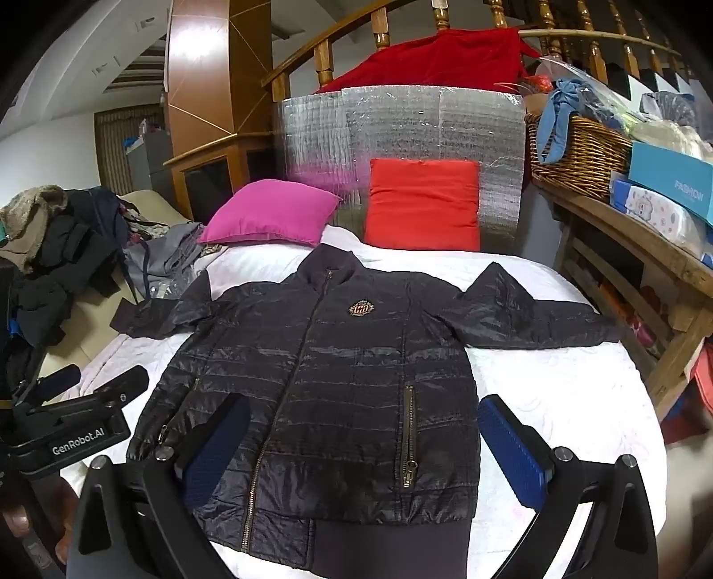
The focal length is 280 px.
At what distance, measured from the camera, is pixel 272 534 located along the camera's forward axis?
0.679 ft

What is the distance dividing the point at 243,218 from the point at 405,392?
0.64 m

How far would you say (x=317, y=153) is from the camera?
3.170ft

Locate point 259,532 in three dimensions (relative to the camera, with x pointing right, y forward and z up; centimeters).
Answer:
(-10.7, 20.6, -22.8)

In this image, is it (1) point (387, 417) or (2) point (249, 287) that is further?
(2) point (249, 287)

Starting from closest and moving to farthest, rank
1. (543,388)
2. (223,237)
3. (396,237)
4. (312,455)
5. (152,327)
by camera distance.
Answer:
(312,455) → (543,388) → (152,327) → (223,237) → (396,237)

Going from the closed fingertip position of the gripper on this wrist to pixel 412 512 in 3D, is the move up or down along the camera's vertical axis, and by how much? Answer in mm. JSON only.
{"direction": "down", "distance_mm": 162}

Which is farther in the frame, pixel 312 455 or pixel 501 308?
pixel 501 308

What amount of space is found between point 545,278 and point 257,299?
76.0cm

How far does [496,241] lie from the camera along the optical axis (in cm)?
96.4

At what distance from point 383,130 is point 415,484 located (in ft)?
3.48

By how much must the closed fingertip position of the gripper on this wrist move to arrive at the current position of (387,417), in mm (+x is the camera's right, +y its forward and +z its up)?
(32, 192, -90)

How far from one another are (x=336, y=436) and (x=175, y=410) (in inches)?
10.27

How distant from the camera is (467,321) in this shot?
1.392 ft

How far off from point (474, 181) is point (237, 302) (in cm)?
84.5

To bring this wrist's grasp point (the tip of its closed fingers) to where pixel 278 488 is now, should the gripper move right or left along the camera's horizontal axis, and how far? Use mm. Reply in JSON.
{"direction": "left", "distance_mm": 89}

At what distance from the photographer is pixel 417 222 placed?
0.85 m

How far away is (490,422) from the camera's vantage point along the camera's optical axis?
0.10 metres

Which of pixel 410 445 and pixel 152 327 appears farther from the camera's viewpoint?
pixel 152 327

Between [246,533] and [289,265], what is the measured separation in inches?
24.67

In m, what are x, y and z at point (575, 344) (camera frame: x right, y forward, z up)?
(0.409, 0.406, -0.058)

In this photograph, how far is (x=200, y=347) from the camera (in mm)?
444

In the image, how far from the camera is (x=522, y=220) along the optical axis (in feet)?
2.90

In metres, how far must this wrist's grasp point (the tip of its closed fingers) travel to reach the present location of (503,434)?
0.07

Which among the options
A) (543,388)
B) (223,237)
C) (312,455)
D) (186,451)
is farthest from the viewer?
(223,237)

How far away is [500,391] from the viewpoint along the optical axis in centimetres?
35.9

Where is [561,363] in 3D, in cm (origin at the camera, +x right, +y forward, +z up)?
(35.3, 38.5, -8.7)
